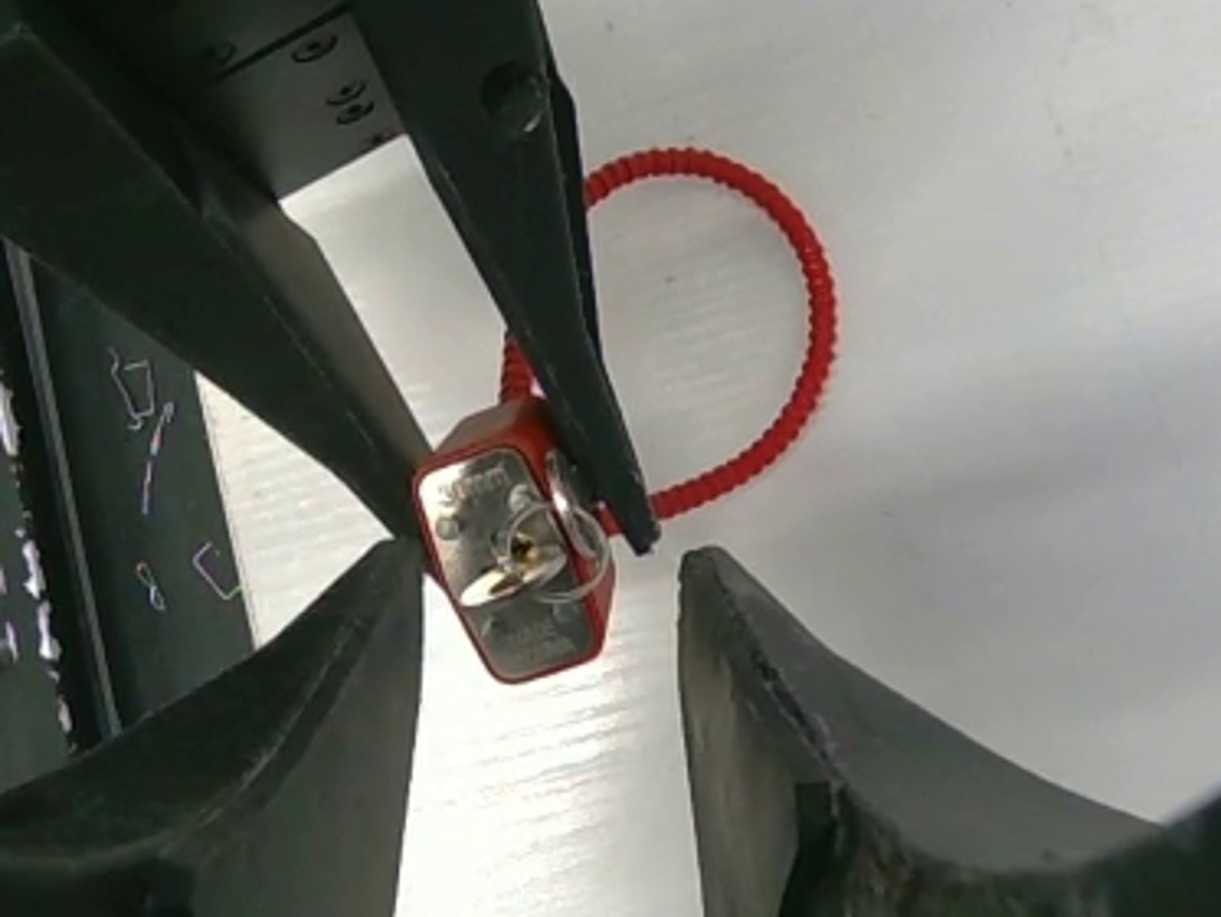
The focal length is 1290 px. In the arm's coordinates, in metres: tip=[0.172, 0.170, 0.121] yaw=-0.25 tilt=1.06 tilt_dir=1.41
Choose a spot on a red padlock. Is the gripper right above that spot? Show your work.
Red padlock: at (518, 568)
Spot straight below the gripper: (571, 585)
Offset right in the picture ≈ -0.007 m
Offset up in the picture ≈ 0.002 m
Picture right, in the arm's axes = (cos(yaw), sin(yaw)) = (cos(-0.25), sin(-0.25)) = (0.969, -0.247)
Picture up, in the arm's axes = (-sin(yaw), cos(yaw)) = (0.247, 0.969)
Move = offset right × picture right + offset up × picture up = -0.007 × (0.969, -0.247) + 0.002 × (0.247, 0.969) = (-0.006, 0.004) m
Target = tip + move = (0.172, 0.170) + (-0.006, 0.004) = (0.166, 0.174) m
Distance to move = √((-0.006)² + 0.004²) = 0.007 m
Lined up (within 0.02 m)? 0.007 < 0.02, so yes
